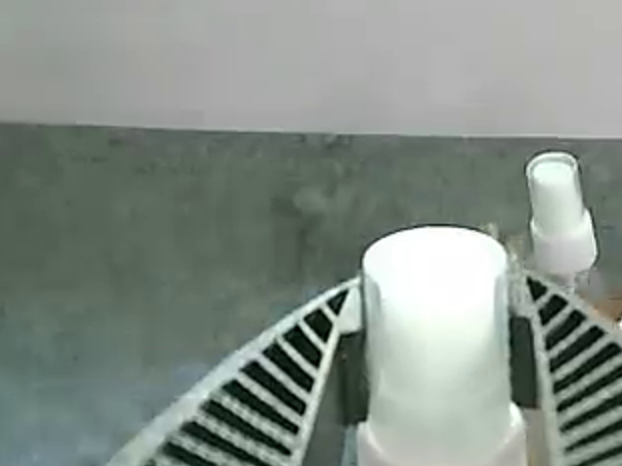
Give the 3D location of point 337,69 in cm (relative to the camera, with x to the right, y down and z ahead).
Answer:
(1.4, -9.0, 49.4)

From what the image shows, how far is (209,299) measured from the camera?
460 millimetres

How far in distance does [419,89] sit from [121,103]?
0.550 ft

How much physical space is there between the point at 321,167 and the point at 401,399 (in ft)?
1.305

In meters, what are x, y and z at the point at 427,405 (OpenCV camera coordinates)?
(0.016, 0.024, 0.125)

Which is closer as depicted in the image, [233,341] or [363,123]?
[233,341]

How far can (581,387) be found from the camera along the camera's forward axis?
103mm

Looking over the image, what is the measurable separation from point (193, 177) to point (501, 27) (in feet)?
0.624

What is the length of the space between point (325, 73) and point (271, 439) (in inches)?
16.09

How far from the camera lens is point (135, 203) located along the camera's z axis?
1.660ft

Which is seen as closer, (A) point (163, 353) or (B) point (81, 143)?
(A) point (163, 353)

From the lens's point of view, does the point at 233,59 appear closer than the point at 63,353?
No

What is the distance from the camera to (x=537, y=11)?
45.7 centimetres

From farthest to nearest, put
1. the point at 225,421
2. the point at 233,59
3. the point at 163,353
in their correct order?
the point at 233,59 > the point at 163,353 > the point at 225,421

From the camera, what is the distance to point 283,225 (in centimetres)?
49.2

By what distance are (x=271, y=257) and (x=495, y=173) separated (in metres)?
0.139

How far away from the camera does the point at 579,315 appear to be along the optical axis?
0.389ft

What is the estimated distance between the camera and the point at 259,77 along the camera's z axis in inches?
19.75

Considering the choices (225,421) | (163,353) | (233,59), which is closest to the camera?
(225,421)

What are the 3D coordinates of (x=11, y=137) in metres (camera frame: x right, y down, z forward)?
(-0.170, -0.056, 0.545)

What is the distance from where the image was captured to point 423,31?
1.546ft

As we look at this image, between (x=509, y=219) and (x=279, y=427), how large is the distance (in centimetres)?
39.8

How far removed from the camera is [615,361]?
0.107m
